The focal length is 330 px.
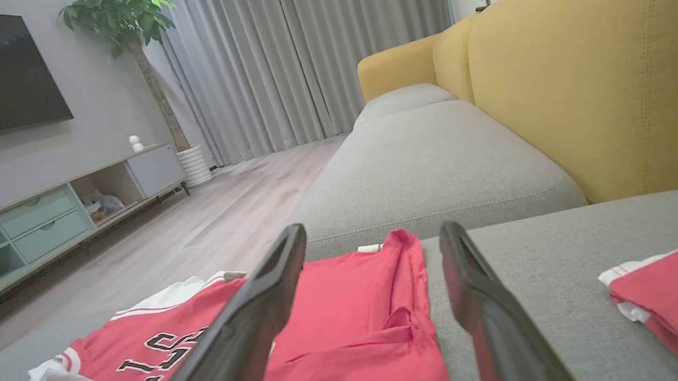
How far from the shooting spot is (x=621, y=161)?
0.46 meters

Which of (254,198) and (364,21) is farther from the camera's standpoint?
(364,21)

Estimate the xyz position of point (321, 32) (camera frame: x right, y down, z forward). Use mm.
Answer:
(-171, -1582, 3417)

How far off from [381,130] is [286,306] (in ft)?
3.63

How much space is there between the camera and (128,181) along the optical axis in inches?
99.79

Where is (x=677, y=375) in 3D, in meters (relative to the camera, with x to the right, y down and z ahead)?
(0.184, 0.100, 0.152)

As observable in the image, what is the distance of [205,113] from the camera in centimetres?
387.5

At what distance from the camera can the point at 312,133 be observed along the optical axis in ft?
12.35

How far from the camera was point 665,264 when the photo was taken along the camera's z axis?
0.625ft

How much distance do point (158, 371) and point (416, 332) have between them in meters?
0.24

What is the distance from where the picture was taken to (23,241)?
1.77 metres

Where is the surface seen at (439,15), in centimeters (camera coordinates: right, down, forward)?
(97.6, -169.3, 319.4)

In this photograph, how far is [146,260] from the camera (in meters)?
1.78

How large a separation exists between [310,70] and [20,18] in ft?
7.22

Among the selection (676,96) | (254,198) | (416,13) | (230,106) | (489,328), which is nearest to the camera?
(489,328)

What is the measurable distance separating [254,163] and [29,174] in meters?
1.76

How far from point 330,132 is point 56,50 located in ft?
7.63

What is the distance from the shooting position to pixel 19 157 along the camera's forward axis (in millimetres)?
2178

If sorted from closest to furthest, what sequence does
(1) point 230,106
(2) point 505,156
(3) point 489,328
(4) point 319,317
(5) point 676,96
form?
(3) point 489,328
(4) point 319,317
(5) point 676,96
(2) point 505,156
(1) point 230,106

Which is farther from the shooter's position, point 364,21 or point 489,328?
point 364,21

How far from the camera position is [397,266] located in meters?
0.34

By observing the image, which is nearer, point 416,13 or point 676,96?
point 676,96

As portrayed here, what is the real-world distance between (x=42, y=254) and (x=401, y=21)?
3.29 meters
